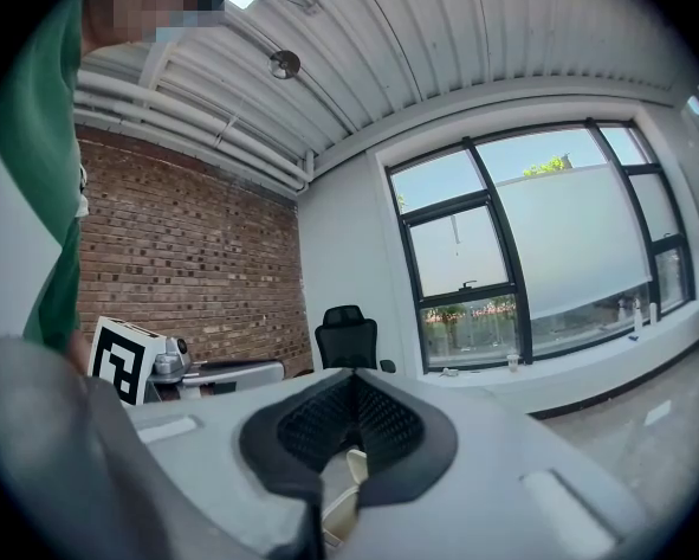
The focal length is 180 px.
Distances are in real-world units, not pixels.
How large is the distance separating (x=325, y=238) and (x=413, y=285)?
1.003 m

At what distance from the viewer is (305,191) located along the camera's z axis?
206.7cm

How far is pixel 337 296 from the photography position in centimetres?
171.6

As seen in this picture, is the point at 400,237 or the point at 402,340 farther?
the point at 400,237

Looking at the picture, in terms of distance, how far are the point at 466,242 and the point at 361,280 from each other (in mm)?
1002

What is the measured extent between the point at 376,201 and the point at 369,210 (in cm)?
10.0

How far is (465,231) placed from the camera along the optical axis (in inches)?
54.31

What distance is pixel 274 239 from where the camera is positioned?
1.752 m

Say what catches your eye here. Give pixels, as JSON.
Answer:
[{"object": "bin", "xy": [351, 465]}]

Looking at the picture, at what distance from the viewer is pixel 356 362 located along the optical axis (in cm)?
131.8

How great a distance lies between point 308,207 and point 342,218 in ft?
1.827

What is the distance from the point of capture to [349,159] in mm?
1749

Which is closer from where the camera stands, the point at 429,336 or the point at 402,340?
the point at 402,340

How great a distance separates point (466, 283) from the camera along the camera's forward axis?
1369 millimetres

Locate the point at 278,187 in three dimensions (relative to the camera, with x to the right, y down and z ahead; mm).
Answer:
(-799, -1036, 1803)

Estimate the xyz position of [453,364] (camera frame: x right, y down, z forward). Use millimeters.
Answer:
(932, 757, 1374)

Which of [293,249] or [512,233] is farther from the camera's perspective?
[293,249]

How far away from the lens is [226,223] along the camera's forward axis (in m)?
1.325
